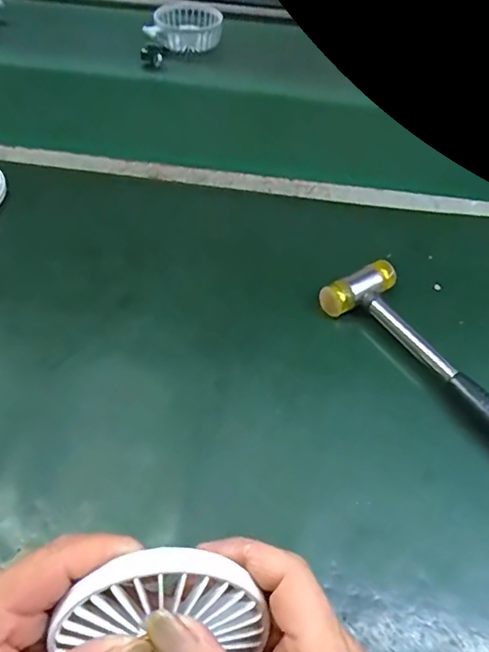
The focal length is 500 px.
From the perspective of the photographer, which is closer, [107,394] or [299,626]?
[299,626]

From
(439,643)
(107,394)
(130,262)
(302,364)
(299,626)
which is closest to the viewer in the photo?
(299,626)

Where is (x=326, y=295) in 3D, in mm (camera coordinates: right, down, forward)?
(61, -23, 379)

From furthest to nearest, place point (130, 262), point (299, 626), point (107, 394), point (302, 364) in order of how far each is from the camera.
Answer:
point (130, 262) > point (302, 364) > point (107, 394) > point (299, 626)

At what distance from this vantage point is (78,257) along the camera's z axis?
1.391 feet

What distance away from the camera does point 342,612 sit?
25.7 cm

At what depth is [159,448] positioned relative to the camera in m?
0.308

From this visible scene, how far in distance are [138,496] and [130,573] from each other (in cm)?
10.7

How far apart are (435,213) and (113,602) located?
424 mm

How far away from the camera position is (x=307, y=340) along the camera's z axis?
384 millimetres

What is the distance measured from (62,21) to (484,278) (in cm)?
79.2

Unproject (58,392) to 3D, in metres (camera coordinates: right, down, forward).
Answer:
(-0.123, 0.044, 0.330)

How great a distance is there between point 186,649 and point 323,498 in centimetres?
13.4

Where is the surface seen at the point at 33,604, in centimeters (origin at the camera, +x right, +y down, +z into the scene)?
(-7.8, 10.3, 18.1)

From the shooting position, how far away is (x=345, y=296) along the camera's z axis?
0.376 metres

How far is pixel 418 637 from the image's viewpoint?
0.255m

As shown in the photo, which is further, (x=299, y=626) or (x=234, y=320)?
(x=234, y=320)

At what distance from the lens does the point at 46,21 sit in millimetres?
824

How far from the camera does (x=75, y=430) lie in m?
0.310

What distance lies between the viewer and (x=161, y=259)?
0.436m

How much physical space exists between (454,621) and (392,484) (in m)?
0.078

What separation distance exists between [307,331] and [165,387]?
0.389 ft

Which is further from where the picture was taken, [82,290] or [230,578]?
[82,290]
